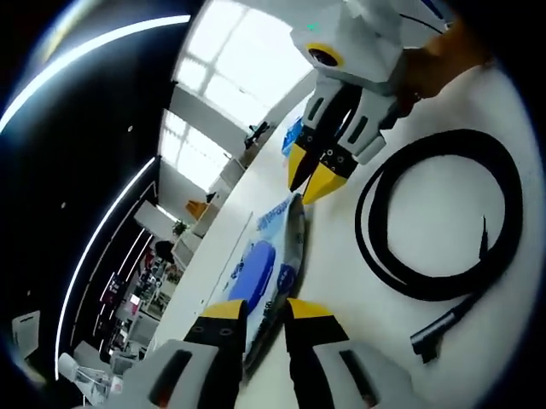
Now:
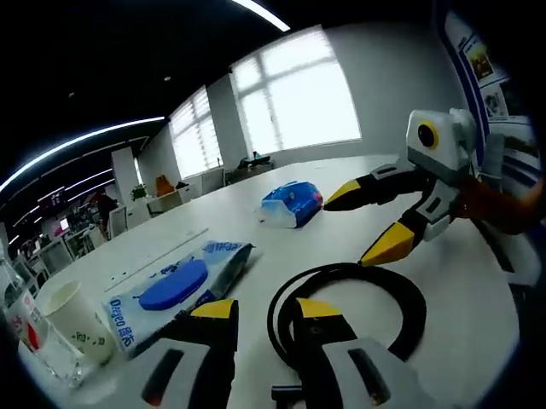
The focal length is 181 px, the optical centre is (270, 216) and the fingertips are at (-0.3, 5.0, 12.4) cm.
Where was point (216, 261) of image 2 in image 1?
[274, 231]
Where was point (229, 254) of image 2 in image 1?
[282, 216]
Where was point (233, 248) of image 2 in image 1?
[283, 208]
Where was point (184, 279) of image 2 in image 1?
[255, 269]
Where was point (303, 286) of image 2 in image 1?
[377, 196]
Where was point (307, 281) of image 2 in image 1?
[378, 189]
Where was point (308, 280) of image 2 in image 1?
[378, 187]
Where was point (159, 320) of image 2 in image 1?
[252, 326]
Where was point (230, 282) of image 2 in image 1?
[301, 241]
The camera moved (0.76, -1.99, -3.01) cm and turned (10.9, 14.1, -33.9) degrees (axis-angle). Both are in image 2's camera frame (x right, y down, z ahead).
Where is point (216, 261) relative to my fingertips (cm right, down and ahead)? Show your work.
In image 1: (274, 231)
Lens distortion: small
With the camera's turn undone = (274, 231) rotated by (-10.9, -14.1, 33.9) degrees = (210, 252)
Disparity in y = 252 - 261 = -9 px, too small to triangulate
Estimated depth ≈ 23.7 cm
Right of the camera ≈ -7.5 cm
Down from the camera ≈ 6.2 cm
Offset = (right, down, depth) - fingertips = (-7.5, 6.2, 23.7) - (-0.3, 5.0, 12.4) = (-7.2, 1.2, 11.3) cm
Between the fingers? no
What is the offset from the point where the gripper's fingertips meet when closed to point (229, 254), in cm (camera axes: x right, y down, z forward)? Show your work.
In image 1: (282, 216)
Lens distortion: too large to triangulate
Estimated depth ≈ 23.7 cm
Right of the camera ≈ -5.6 cm
Down from the camera ≈ 5.2 cm
Offset = (right, down, depth) - fingertips = (-5.6, 5.2, 23.7) - (-0.3, 5.0, 12.4) = (-5.3, 0.2, 11.3) cm
Between the fingers? no
